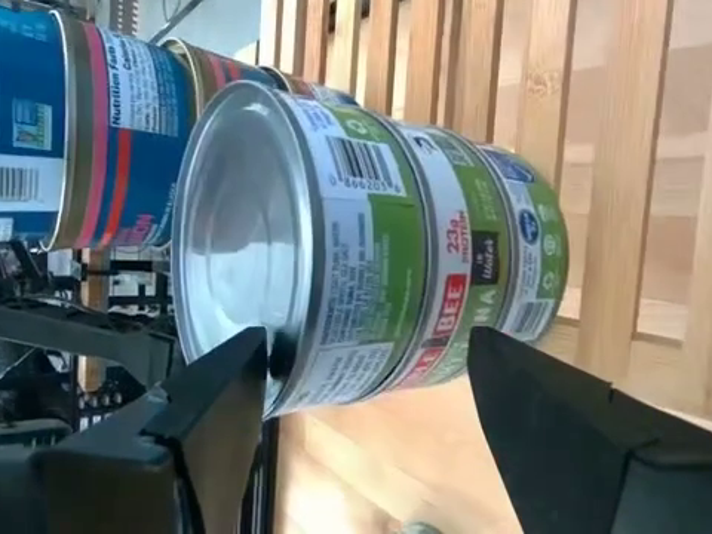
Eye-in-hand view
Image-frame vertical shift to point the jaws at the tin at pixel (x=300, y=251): Up
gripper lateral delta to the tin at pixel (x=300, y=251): Left by 0.6 inches
